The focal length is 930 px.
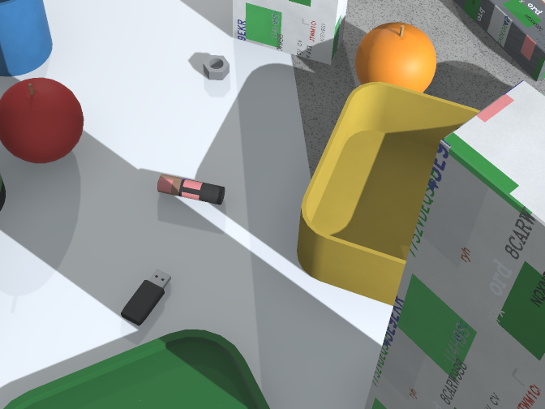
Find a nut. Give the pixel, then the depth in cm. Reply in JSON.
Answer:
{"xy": [216, 62], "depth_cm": 79.4}

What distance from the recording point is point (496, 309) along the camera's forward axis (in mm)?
416

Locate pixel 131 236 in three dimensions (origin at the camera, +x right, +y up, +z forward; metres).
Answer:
(-0.105, -0.024, 0.696)

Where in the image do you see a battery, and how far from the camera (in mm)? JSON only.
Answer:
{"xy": [190, 189], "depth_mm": 706}

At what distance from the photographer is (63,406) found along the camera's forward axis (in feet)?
2.015

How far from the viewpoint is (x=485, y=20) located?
82.4 centimetres

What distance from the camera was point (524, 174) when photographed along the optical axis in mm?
370

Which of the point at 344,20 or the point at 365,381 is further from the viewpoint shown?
the point at 344,20

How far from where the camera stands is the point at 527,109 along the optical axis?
1.280ft

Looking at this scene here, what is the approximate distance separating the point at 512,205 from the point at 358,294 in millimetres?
315

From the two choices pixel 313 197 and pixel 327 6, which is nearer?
pixel 313 197

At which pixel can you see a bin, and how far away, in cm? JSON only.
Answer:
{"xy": [373, 187], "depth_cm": 72.4}

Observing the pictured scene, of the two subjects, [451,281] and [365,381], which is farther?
[365,381]

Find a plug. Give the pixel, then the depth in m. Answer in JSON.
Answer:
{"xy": [146, 298], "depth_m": 0.658}

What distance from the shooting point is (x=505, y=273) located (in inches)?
15.57

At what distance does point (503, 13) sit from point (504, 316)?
0.450m

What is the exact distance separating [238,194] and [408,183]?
0.133 meters

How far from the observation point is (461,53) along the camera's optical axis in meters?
0.816

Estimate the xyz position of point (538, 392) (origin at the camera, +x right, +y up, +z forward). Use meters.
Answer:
(0.122, -0.086, 0.427)

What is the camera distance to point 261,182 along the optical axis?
729mm

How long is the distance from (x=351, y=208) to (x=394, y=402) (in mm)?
190
